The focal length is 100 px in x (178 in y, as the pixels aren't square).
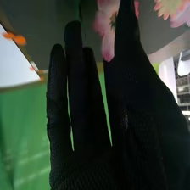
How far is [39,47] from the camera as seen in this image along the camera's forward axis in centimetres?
18.3

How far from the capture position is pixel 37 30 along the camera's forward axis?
0.148 m

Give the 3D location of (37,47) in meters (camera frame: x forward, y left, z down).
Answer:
(0.181, 0.112, -0.050)

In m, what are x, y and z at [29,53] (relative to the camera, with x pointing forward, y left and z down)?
(0.190, 0.133, -0.046)

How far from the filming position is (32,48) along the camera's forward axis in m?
0.179

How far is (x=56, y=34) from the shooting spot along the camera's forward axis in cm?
16.5

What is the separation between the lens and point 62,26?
15.4 cm

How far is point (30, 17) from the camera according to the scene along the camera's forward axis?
0.415 ft

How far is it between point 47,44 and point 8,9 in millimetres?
69

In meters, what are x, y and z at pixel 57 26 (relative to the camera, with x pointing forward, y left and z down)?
(0.151, 0.061, -0.060)

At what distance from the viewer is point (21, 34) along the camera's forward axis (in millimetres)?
145

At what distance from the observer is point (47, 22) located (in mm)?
141

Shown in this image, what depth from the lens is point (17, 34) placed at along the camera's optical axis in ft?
0.470

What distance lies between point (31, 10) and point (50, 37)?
4.6cm
